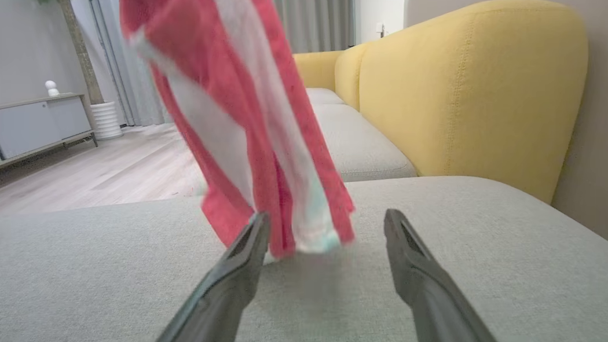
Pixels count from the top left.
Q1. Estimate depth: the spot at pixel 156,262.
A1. About 31 cm.

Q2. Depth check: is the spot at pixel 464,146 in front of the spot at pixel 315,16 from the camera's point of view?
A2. Yep.

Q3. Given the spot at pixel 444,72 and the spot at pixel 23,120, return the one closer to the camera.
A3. The spot at pixel 444,72.

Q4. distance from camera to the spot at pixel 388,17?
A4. About 205 cm.

